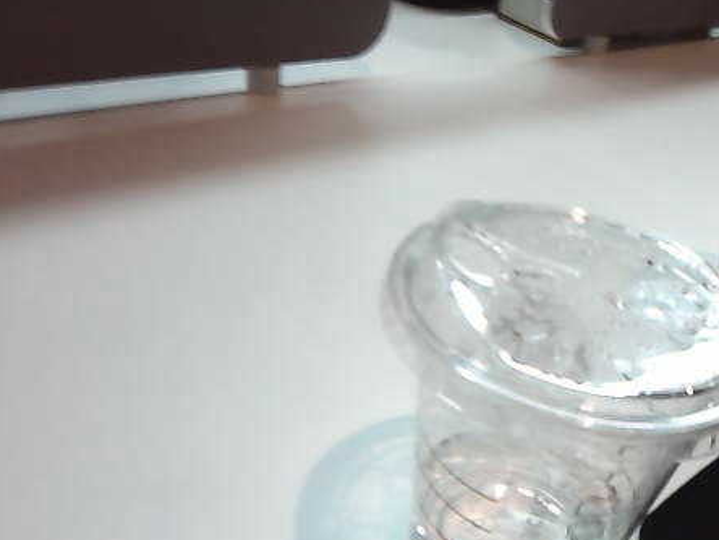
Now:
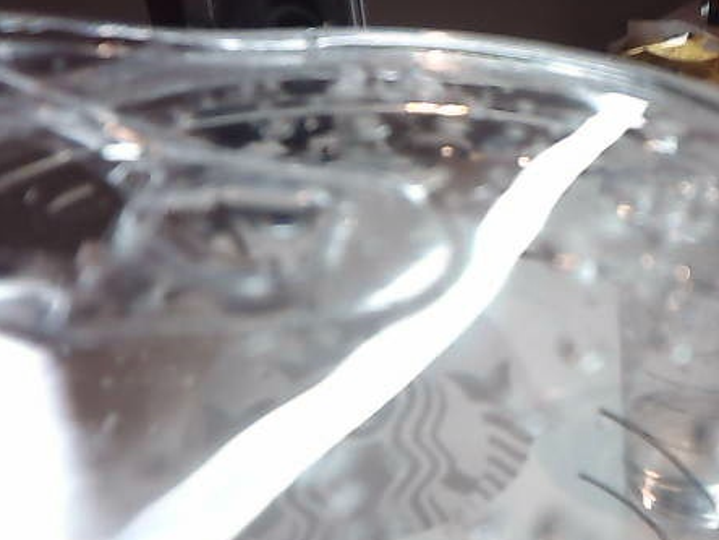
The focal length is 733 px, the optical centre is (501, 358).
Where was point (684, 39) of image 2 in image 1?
out of view
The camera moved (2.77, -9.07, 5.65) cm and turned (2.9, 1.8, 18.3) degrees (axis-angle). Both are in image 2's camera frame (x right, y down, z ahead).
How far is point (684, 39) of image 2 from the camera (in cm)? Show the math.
Same point in image 1: out of view, so can't triangulate
Depth by eye ≈ 83.8 cm
